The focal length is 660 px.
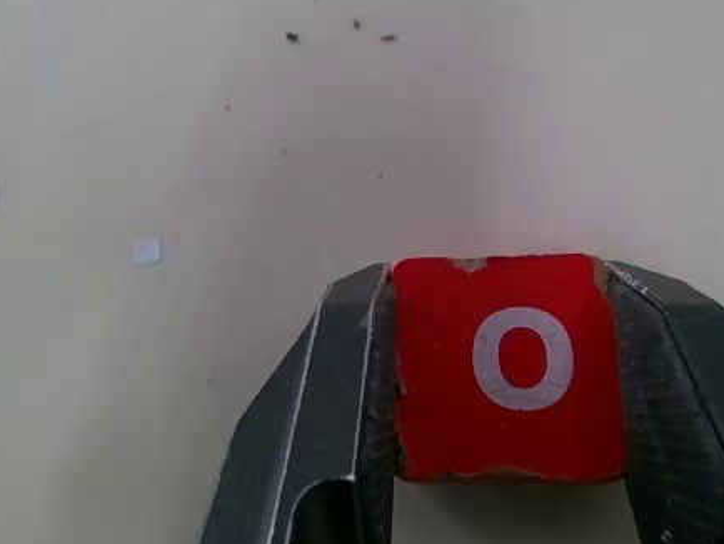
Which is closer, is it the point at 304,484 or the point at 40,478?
the point at 304,484

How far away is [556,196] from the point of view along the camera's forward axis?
0.110m

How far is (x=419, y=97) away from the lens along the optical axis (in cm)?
12.3

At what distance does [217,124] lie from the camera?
125mm

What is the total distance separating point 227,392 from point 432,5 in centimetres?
8.5

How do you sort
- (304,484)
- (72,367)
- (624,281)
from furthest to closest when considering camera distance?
(72,367)
(624,281)
(304,484)

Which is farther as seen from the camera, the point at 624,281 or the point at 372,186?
the point at 372,186

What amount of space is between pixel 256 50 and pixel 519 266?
0.233 ft

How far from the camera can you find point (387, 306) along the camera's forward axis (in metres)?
0.092

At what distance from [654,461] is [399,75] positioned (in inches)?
3.23

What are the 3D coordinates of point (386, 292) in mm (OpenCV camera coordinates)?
(4, 3, 93)

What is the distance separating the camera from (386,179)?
11.5 cm

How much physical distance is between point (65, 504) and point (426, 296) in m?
0.063

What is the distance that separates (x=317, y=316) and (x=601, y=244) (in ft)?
0.164

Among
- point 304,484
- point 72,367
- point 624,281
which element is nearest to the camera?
point 304,484

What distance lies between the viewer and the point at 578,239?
0.347ft

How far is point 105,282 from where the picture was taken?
0.115m

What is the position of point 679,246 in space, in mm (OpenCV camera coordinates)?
(51, -4, 104)

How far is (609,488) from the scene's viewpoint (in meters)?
0.090

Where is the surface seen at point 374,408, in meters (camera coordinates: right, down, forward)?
(0.001, 0.015, 0.073)

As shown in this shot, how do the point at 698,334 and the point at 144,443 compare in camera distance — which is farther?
the point at 144,443

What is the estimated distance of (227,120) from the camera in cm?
12.5

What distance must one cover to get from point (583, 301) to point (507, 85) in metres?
0.050
